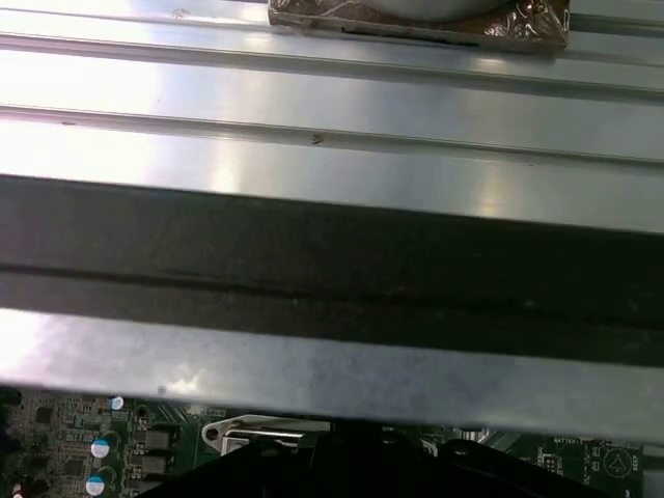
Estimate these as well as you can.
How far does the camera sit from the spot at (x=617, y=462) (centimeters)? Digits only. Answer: 17.9
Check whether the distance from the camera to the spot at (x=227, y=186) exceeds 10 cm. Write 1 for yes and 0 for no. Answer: 1
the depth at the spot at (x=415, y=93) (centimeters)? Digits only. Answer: 22.0
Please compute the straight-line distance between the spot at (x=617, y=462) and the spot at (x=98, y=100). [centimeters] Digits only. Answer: 30.7
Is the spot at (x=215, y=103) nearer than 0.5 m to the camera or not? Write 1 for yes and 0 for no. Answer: 1
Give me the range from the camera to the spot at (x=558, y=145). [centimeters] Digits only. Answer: 21.9
